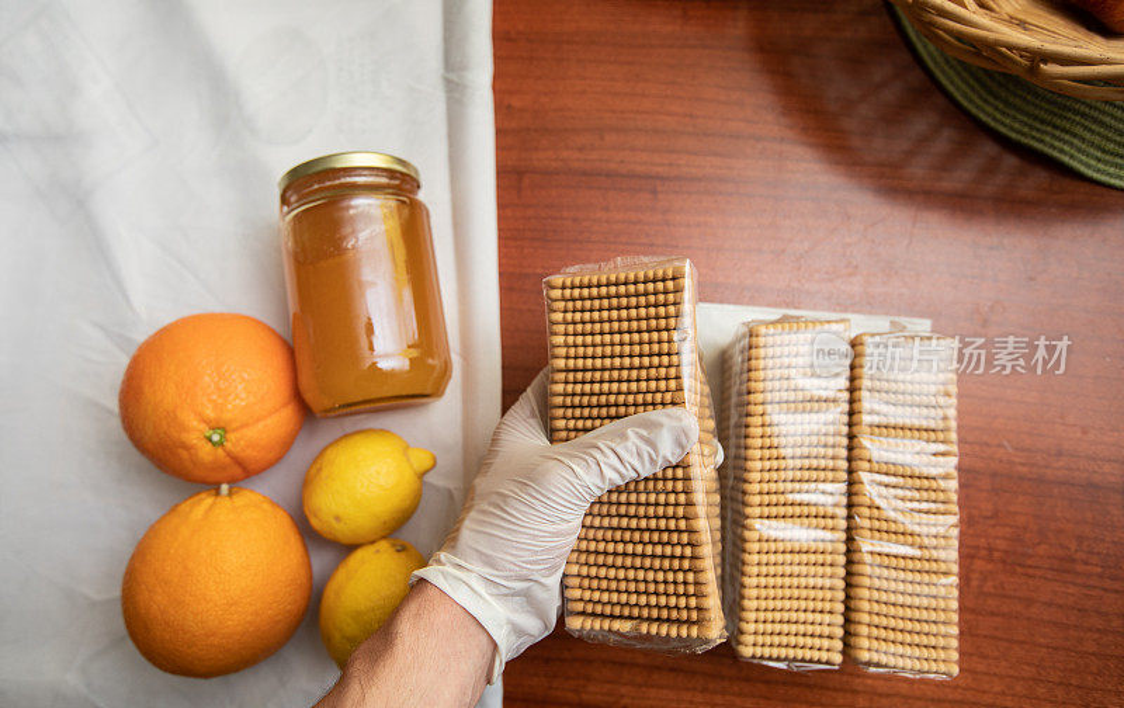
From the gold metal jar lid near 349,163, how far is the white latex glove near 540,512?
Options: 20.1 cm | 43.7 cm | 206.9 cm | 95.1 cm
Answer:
20.1 cm
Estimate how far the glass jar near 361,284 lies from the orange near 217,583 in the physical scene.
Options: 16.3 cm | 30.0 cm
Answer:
16.3 cm
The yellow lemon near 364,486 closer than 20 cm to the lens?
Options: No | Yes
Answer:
No
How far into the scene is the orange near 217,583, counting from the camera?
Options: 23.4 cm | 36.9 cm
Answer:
36.9 cm
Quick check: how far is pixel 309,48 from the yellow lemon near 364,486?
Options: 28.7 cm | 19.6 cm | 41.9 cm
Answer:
28.7 cm
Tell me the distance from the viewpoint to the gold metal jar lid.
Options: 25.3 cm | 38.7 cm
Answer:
38.7 cm
